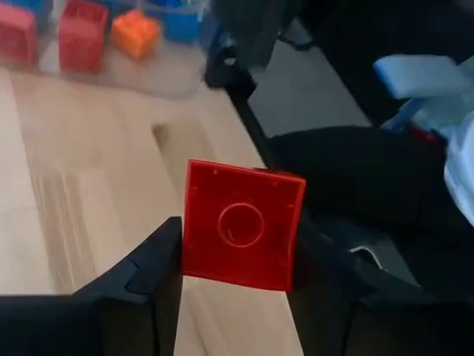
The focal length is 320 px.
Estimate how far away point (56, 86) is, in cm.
25.2
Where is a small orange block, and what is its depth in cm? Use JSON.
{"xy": [135, 33], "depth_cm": 28.9}
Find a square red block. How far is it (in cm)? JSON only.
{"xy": [85, 15], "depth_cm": 26.3}
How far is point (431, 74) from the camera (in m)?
0.65
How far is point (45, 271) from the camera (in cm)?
18.5
